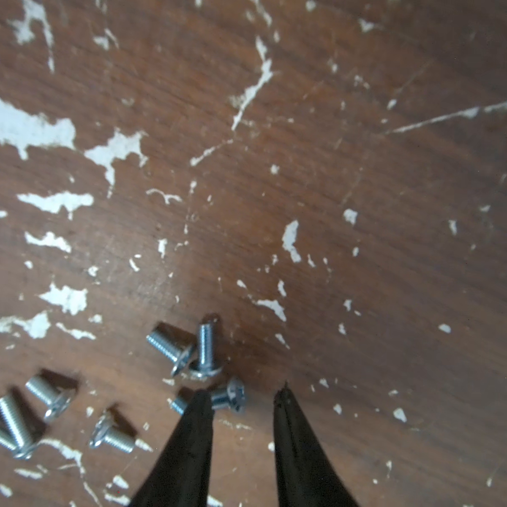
**Question:** Seen from my wrist camera, is the pan-headed screw at pixel (180, 354) above or below my line, and how far?
**Answer:** In the gripper frame, the pan-headed screw at pixel (180, 354)'s up/down displacement from the approach line is 1.6 cm up.

**Question:** My fingers vs the pan-headed screw at pixel (180, 354): how far apart, left to right?
**Answer:** The left/right displacement of the pan-headed screw at pixel (180, 354) relative to the tool tip is 2.0 cm to the left.

**Question:** What's the approach distance from the fingertips to the pan-headed screw at pixel (180, 354)?
**Answer:** Counting only the direction the gripper points, the pan-headed screw at pixel (180, 354) is ahead of the jaw tips by 0.6 cm.

